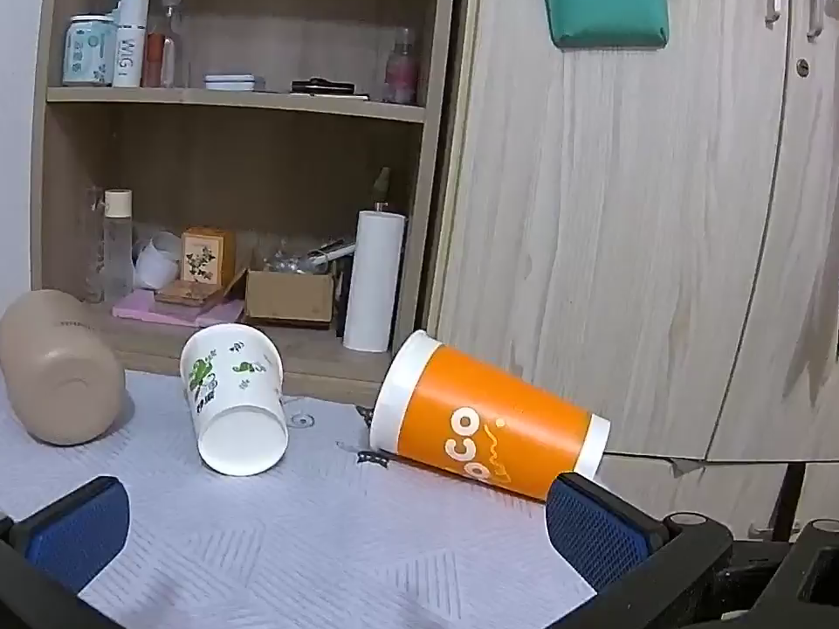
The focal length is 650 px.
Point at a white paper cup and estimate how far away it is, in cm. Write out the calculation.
Pixel: (233, 369)
Opposite edges: (187, 403), (280, 396)
Size in the image = √((280 − 187)² + (403 − 396)²) = 93 px
Real size ≈ 5.5 cm
Depth = focal length × real size / size in the image = 650 × 5.5 / 93 = 38.4 cm
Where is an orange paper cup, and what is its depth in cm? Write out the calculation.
Pixel: (451, 412)
Opposite edges: (383, 382), (594, 473)
Size in the image = √((594 − 383)² + (473 − 382)²) = 230 px
Real size ≈ 13.6 cm
Depth = focal length × real size / size in the image = 650 × 13.6 / 230 = 38.4 cm
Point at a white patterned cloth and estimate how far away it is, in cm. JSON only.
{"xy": [325, 558], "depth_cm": 31.5}
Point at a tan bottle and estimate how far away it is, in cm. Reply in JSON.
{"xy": [63, 373], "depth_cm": 35.8}
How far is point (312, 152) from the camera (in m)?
0.976
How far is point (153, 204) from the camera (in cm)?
100.9
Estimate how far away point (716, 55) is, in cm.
58.2
